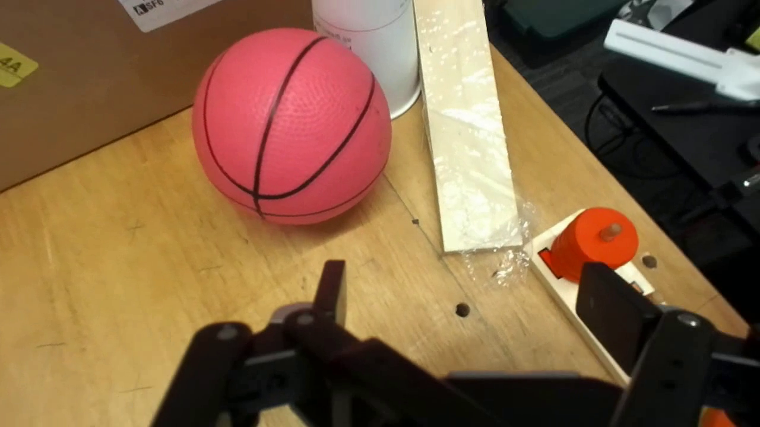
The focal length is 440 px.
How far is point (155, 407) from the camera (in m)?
0.272
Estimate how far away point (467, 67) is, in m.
0.327
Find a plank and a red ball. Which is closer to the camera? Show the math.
Plank: at (466, 137), depth ≈ 31.3 cm
Red ball: at (290, 127), depth ≈ 21.9 cm
Depths: 21.9 < 31.3
Answer: red ball
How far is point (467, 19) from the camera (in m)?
0.335
